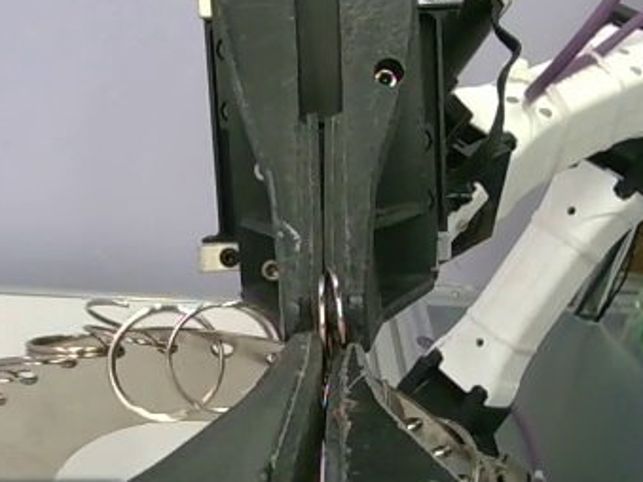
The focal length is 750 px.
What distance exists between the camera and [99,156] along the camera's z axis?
0.778m

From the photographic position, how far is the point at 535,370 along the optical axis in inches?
32.05

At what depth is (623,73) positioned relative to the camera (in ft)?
1.439

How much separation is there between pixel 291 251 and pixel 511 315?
1.278 ft

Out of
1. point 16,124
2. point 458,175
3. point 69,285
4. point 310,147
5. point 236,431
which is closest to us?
point 236,431

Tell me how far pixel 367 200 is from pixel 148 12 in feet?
1.870

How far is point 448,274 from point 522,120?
537 mm

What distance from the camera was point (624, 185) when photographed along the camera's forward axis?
516 mm

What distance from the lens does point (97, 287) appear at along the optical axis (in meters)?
0.874

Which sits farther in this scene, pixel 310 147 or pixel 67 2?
pixel 67 2

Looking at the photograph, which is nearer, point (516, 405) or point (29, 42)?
point (29, 42)

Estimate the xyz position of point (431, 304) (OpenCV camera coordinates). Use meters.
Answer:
(0.131, 0.076, 0.881)

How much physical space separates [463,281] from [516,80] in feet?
1.764

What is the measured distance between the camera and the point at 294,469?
88 millimetres

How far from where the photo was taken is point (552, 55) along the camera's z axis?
74.9 cm

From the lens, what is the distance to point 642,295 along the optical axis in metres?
0.866

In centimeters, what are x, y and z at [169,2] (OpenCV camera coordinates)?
(-13.8, -21.7, 69.3)

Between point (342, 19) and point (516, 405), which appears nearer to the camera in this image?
point (342, 19)

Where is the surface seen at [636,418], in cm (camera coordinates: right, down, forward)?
(33.5, 18.9, 77.2)

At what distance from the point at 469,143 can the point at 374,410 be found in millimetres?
272

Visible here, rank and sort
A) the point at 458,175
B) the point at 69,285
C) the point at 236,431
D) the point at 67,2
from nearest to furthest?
the point at 236,431
the point at 458,175
the point at 67,2
the point at 69,285

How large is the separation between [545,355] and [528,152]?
50.4cm

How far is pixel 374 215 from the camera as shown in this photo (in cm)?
19.3
